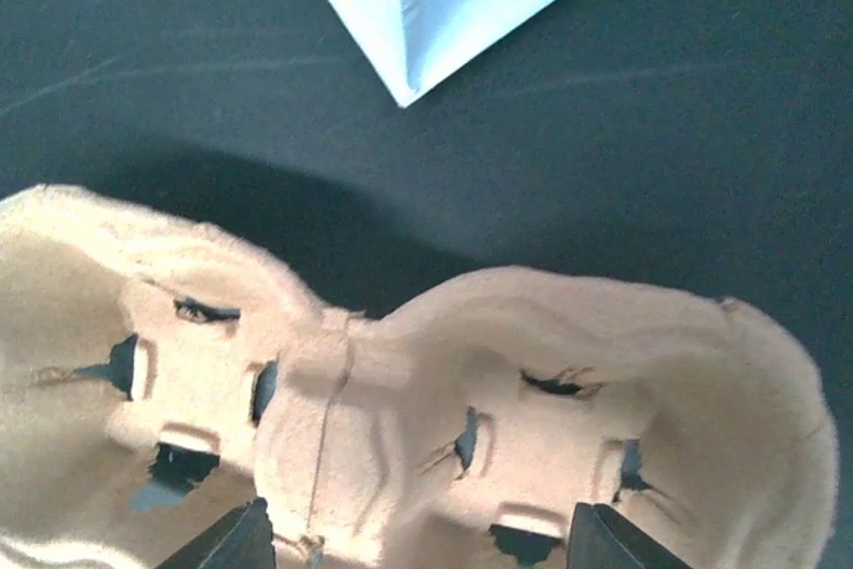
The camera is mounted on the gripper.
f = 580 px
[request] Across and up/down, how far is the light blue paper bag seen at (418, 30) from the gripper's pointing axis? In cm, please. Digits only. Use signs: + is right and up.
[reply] -0.1, 7.7
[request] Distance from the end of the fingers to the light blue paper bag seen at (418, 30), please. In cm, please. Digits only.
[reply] 11.4
